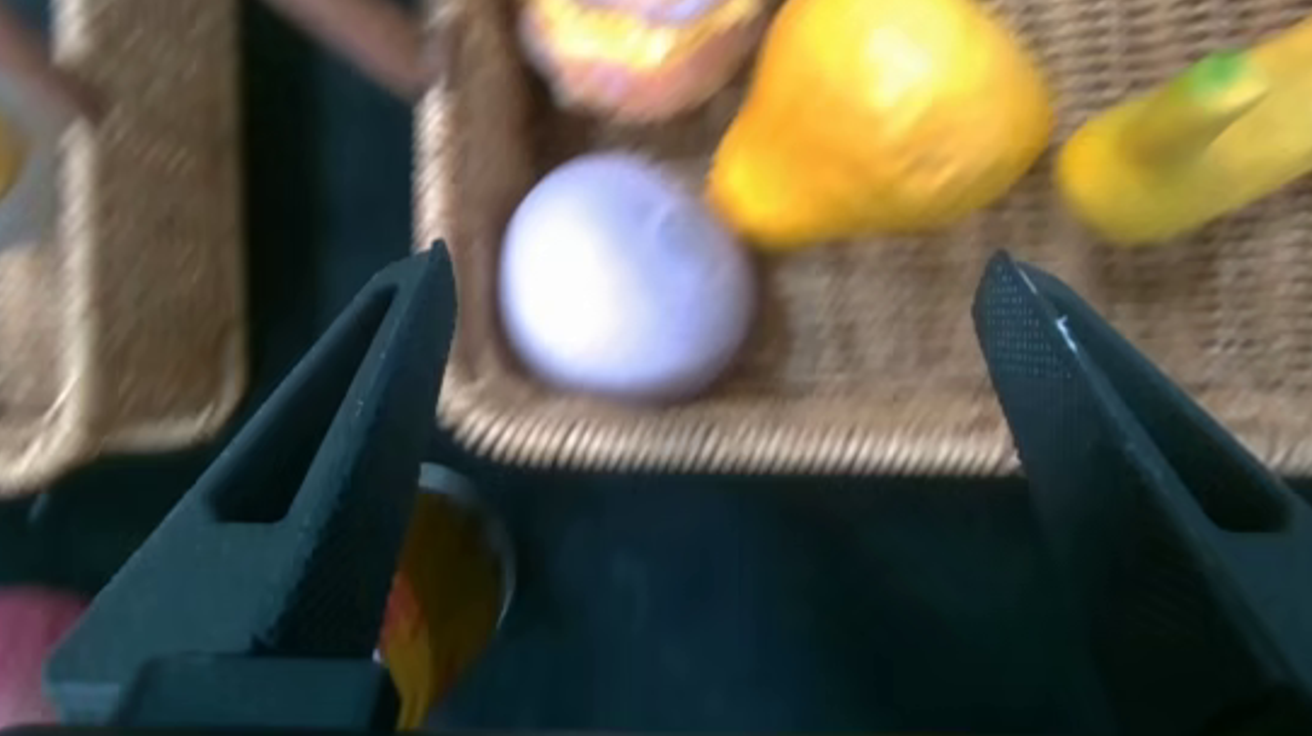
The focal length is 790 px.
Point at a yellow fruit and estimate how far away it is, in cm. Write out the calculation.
Position in the image: (889, 131)
Edges: (753, 238), (982, 8)
Span in the image = √((982 − 753)² + (238 − 8)²) = 325 px
Actual span ≈ 7.8 cm
Depth = focal length × actual span ÷ span in the image = 790 × 7.8 ÷ 325 = 19.0 cm
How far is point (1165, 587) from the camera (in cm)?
8.0
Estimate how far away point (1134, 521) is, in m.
0.086
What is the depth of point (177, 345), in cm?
23.5
